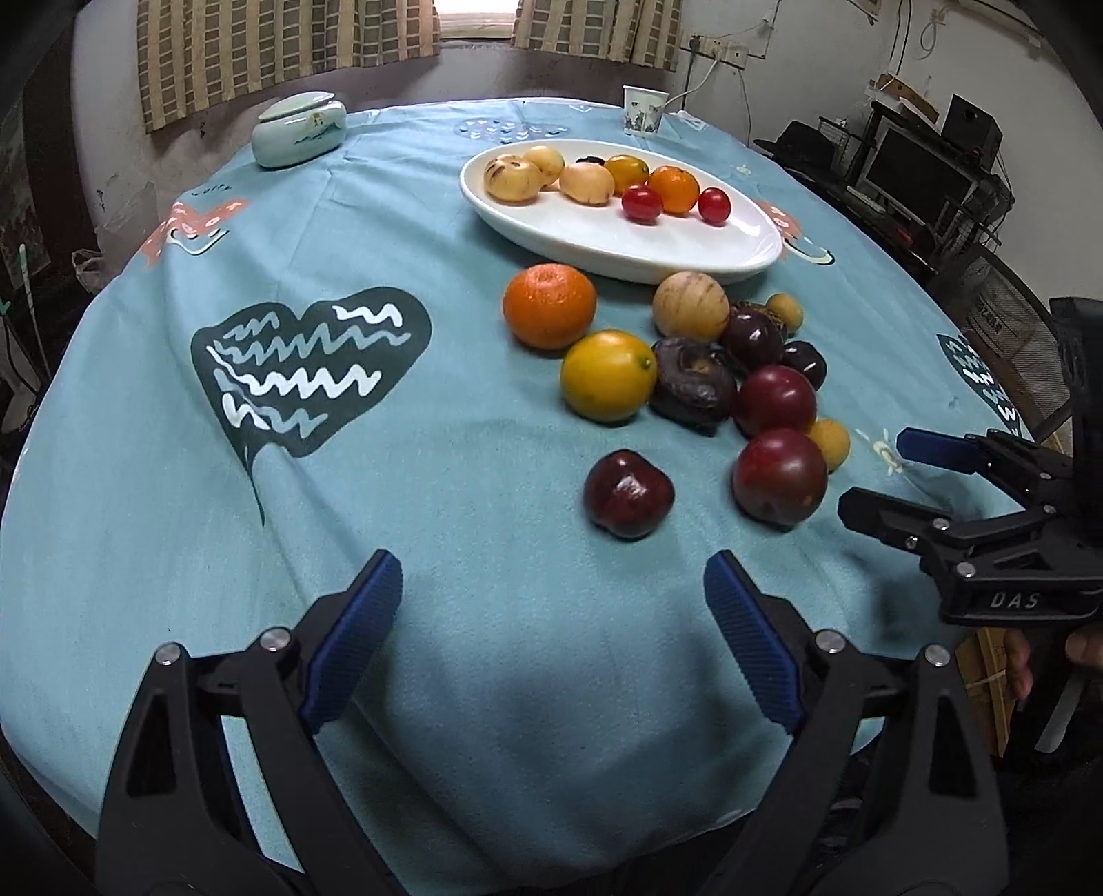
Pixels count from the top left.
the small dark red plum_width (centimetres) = 3.2
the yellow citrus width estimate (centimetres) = 3.8
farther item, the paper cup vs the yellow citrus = paper cup
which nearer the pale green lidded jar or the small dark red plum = small dark red plum
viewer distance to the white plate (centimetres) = 28.7
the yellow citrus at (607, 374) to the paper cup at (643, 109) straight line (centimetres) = 58.7
